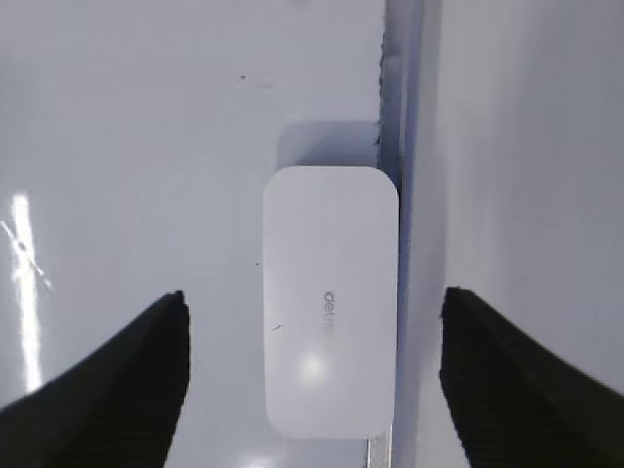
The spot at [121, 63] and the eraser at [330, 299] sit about 0.15 metres from each other.
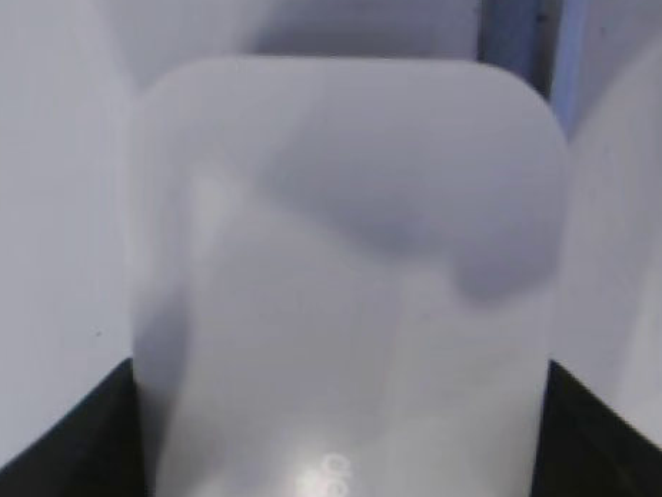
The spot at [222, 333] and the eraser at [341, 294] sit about 0.02 metres from each other.
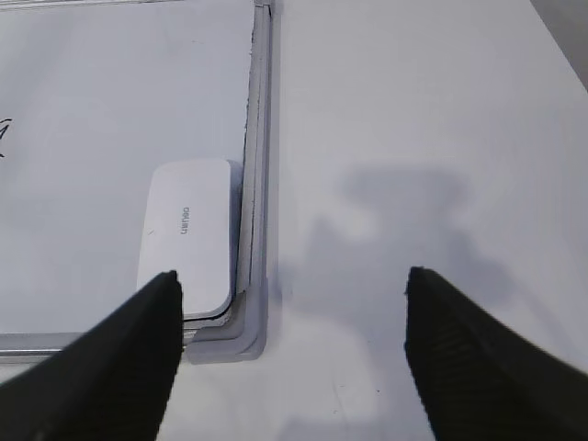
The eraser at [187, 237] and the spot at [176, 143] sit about 0.13 metres from each other.
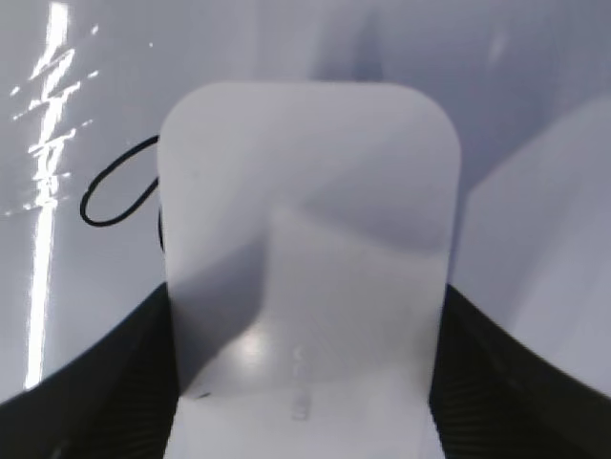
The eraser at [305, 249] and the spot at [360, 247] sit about 0.01 metres from each other.
